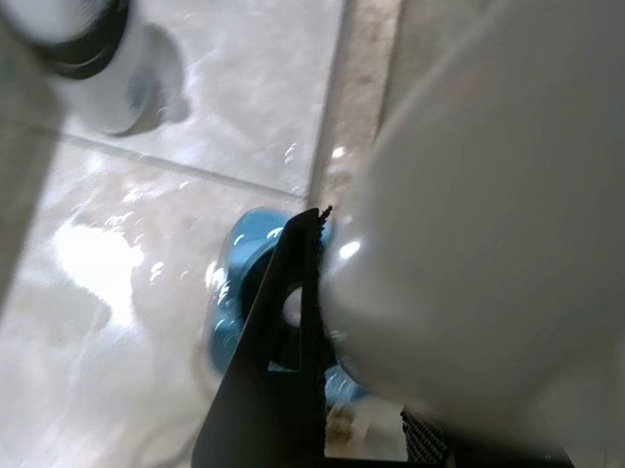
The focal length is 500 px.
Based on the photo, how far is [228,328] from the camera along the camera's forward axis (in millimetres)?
270

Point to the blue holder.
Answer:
[237,276]

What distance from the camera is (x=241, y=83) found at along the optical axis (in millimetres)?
450

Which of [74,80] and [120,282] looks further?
[120,282]

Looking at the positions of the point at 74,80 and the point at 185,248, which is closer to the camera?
the point at 74,80

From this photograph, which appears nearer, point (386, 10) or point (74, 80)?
point (74, 80)

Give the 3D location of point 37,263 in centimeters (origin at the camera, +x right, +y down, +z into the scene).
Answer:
(-22.5, 2.4, 40.4)

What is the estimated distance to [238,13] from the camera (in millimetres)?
451

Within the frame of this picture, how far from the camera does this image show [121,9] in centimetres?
30.6

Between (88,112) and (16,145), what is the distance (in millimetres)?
69

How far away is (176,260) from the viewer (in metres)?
0.430

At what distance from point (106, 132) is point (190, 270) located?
5.39 inches

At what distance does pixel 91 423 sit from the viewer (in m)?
0.406

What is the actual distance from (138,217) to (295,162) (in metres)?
0.147

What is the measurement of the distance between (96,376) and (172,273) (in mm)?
105

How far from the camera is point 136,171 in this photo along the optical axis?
0.425m

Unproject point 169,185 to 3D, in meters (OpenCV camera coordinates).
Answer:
(-0.125, -0.042, 0.431)

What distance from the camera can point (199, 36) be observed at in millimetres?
443
